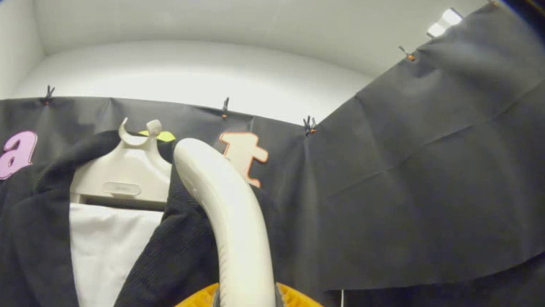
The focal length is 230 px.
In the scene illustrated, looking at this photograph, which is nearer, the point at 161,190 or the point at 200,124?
the point at 161,190

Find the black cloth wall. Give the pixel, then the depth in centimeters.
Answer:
(433, 174), 45.3 centimeters

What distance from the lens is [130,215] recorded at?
196mm

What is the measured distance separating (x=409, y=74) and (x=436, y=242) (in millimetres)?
520

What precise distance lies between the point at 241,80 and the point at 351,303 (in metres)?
1.249

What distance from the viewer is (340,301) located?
656 millimetres

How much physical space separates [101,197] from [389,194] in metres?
0.633

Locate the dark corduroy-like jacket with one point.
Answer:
(34, 268)

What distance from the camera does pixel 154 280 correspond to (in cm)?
14.5

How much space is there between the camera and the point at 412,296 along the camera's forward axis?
41.6cm

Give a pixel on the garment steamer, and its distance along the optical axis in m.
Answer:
[235,247], 0.108 m

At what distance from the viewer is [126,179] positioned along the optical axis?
0.759 ft

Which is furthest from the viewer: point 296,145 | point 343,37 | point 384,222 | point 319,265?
point 343,37

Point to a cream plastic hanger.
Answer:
(124, 174)

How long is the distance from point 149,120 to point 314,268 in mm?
867

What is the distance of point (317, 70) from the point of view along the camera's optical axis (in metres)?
1.517

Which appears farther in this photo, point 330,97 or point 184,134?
point 330,97

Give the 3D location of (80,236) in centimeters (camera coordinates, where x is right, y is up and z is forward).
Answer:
(-19.3, -8.5, 15.7)

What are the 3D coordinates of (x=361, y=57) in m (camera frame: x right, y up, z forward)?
(0.665, 0.852, 1.504)

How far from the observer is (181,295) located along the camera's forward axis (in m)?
0.156

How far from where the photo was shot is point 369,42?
135.3cm
